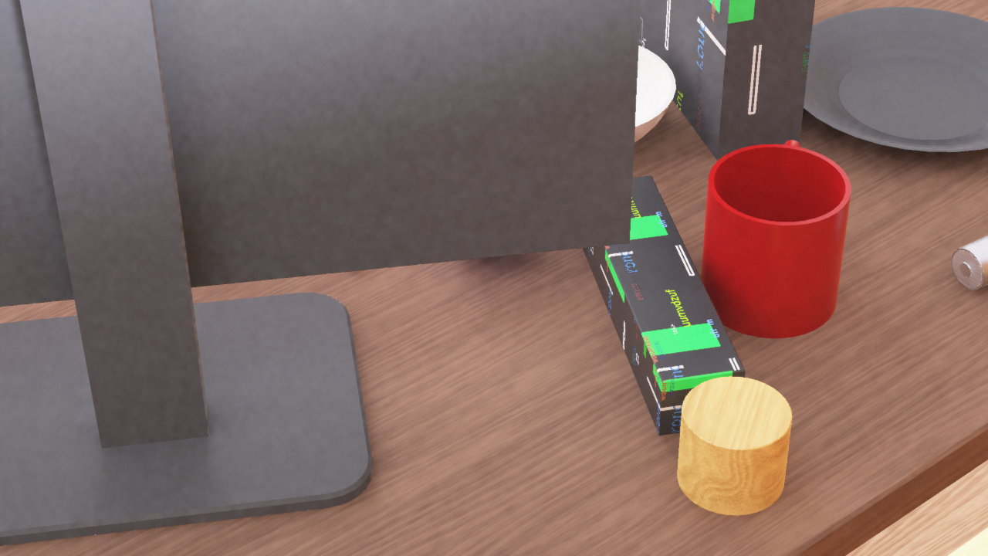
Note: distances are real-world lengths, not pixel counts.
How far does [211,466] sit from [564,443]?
0.18m

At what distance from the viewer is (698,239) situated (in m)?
1.13

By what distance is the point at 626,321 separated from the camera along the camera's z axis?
103.5 cm

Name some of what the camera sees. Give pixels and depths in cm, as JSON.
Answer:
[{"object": "box", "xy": [661, 310], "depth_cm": 101.8}, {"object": "cylinder", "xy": [733, 445], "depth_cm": 92.2}]

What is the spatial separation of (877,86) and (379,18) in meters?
0.49

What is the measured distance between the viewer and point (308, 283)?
110.2 centimetres

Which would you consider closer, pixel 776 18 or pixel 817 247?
pixel 817 247

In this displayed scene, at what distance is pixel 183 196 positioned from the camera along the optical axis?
922 millimetres

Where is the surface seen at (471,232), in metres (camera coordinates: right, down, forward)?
(-0.012, -0.023, 0.963)

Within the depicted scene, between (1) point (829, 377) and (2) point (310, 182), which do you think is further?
(1) point (829, 377)

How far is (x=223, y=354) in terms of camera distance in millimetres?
1036

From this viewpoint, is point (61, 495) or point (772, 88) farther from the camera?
point (772, 88)

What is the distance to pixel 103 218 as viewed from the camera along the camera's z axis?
890 millimetres

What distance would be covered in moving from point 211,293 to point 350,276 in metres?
0.08

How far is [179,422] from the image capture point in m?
0.97

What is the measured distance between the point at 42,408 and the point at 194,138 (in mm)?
194

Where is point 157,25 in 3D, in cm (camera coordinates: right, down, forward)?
(-15.4, -11.5, 86.3)

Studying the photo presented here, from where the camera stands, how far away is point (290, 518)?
0.95 metres
